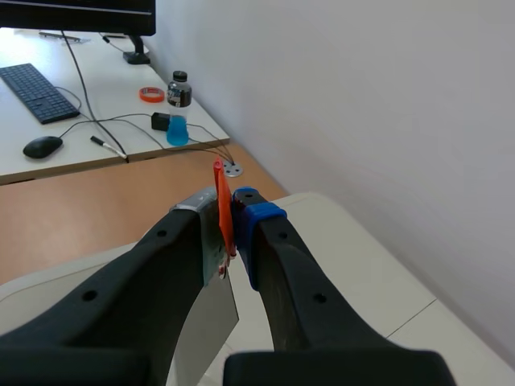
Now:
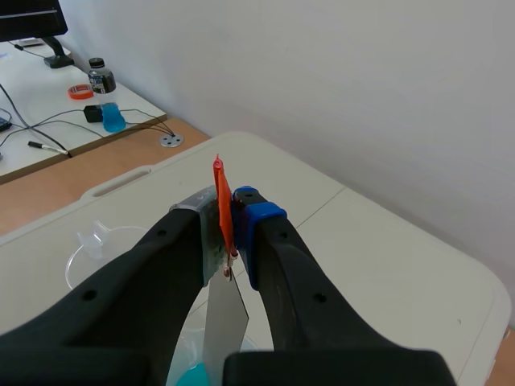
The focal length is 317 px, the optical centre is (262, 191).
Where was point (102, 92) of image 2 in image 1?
[177, 105]
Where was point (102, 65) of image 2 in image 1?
[184, 80]
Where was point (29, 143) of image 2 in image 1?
[92, 138]
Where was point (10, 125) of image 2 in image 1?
[78, 113]
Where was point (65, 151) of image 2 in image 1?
[124, 155]
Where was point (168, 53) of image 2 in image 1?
[251, 81]
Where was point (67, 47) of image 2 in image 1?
[148, 47]
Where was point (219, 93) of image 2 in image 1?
[295, 137]
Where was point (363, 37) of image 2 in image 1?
[494, 134]
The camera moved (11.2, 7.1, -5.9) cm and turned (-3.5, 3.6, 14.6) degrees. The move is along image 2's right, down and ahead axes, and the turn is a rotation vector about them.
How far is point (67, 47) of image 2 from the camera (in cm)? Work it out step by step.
Match in image 1: (148, 47)
Lens distortion: small
Corrected for the turn = (148, 47) rotated by (3.5, -3.6, -14.6) degrees = (84, 57)
Parallax in x = 84 - 67 = 17 px
Pixels from centre = 84 - 262 = -178 px
Depth = (focal length * move right - pixels from centre * move ahead) / parallax = (317 * 11.2 - (-178) * (-5.9)) / 17 = (3550.4 - 1050.2) / 17 = 2500.2 / 17 = 147.1 cm
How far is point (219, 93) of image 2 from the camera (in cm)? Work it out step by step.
Match in image 1: (295, 137)
Lens distortion: small
Corrected for the turn = (295, 137) rotated by (3.5, -3.6, -14.6) degrees = (258, 113)
Parallax in x = 258 - 219 = 39 px
Pixels from centre = 258 - 262 = -4 px
Depth = (focal length * move right - pixels from centre * move ahead) / parallax = (317 * 11.2 - (-4) * (-5.9)) / 39 = (3550.4 - 23.6) / 39 = 3526.8 / 39 = 90.4 cm
